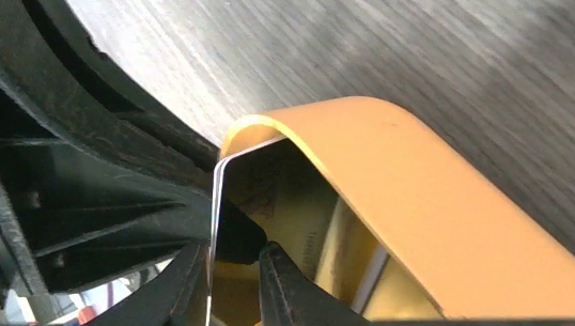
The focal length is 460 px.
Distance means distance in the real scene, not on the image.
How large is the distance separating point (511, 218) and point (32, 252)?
0.121 meters

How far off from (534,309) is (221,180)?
8.2 centimetres

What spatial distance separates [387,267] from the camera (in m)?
0.153

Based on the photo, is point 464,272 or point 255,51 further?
point 255,51

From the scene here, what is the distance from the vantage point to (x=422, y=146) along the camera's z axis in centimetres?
11.2

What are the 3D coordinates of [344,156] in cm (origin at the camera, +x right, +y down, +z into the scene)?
(1.2, -0.1, 10.5)

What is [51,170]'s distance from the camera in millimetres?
121

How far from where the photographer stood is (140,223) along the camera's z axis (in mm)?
148

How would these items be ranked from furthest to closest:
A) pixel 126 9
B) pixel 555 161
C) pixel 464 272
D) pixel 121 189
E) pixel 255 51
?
pixel 126 9 → pixel 255 51 → pixel 121 189 → pixel 555 161 → pixel 464 272

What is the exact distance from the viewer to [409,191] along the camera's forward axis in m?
0.100

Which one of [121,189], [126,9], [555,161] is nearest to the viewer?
[555,161]

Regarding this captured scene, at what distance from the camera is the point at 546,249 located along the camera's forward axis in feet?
0.316

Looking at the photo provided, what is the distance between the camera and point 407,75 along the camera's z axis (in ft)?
0.445

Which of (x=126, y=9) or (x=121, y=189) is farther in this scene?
(x=126, y=9)

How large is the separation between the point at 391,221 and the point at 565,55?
0.171 feet

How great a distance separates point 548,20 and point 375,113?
4.0 centimetres

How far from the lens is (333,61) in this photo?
0.155 m

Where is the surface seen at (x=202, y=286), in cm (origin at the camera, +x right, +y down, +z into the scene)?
(-2.2, 3.2, 11.7)

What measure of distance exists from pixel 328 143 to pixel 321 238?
0.065 meters

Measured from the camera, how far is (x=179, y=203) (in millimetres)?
145

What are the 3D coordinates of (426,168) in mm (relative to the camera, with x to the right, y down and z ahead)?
(31, 1, 107)

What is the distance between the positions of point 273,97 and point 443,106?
2.93 inches

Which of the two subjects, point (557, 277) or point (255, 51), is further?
point (255, 51)
